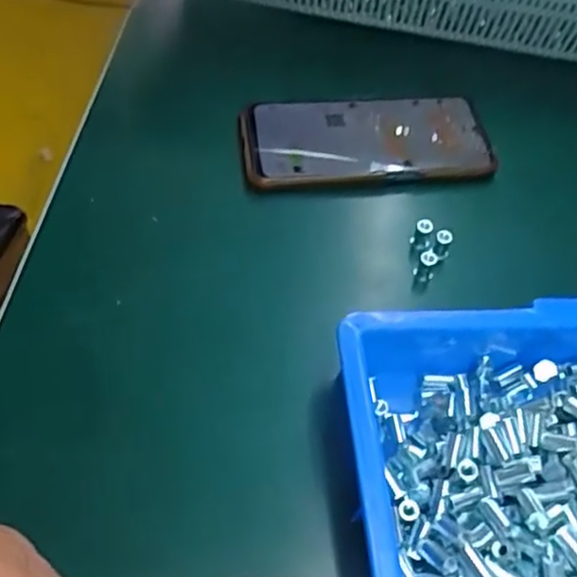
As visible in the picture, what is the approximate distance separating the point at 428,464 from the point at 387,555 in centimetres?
4.8

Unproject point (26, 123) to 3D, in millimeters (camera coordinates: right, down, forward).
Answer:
(-634, -400, 1656)

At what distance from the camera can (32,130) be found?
166.0 cm

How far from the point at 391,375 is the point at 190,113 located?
0.779 feet

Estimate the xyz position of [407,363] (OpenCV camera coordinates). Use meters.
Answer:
(0.062, 0.040, 0.353)

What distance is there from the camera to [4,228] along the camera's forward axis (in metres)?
0.814

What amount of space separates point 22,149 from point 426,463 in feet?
5.145

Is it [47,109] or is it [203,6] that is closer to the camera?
[203,6]

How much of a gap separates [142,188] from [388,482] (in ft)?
0.823

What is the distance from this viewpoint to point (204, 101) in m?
0.480

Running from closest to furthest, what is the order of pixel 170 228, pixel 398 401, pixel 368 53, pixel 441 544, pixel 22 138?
pixel 441 544 < pixel 398 401 < pixel 170 228 < pixel 368 53 < pixel 22 138

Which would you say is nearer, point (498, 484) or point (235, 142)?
point (498, 484)

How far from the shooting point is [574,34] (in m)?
0.492

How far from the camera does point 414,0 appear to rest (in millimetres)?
494

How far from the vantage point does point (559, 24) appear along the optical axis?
1.600ft

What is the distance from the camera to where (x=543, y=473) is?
0.312 m

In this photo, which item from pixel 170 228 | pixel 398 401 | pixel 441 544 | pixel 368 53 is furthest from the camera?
pixel 368 53

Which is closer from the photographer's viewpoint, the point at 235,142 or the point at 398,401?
the point at 398,401

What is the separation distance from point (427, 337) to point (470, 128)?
0.605 feet

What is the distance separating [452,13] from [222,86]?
0.177 m

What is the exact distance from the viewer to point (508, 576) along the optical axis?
284 millimetres

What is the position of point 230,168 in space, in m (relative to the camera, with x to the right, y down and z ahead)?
(-0.038, -0.078, 0.444)

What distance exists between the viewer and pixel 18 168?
166.3cm
